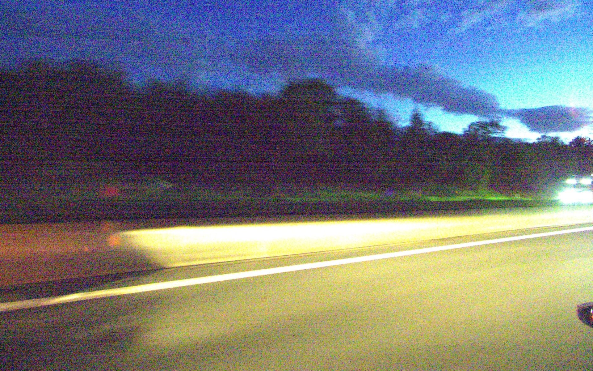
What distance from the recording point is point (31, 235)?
4.74 m

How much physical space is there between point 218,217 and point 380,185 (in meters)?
36.7

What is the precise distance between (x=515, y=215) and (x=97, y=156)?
29203 mm

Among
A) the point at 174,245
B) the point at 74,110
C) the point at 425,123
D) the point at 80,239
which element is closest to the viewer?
the point at 80,239

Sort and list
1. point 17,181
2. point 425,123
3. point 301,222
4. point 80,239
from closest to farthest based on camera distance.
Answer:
point 80,239, point 301,222, point 17,181, point 425,123

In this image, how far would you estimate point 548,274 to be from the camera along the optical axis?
18.2 ft

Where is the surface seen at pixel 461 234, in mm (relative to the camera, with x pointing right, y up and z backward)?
(5462, -1499, -10180)

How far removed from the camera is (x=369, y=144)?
46.5 m

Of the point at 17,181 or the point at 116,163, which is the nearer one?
the point at 17,181

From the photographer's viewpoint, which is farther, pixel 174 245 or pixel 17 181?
pixel 17 181

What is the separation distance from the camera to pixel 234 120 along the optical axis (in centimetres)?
3162

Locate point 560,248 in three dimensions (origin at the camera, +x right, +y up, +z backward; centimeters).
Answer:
(696, -156, -809)

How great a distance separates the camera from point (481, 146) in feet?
206

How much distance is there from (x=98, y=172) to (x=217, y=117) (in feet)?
37.0

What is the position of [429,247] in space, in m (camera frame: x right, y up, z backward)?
(3.38, -1.48, -7.89)

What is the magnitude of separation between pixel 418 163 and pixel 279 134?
72.1ft

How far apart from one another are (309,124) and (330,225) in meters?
28.1

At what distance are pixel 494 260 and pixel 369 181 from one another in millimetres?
34072

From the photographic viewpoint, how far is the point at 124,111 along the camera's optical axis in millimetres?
26070

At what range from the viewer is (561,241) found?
9.21m

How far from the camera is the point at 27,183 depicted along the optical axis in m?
21.6

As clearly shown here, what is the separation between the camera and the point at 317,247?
23.7 feet

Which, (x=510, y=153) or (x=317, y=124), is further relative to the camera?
(x=510, y=153)
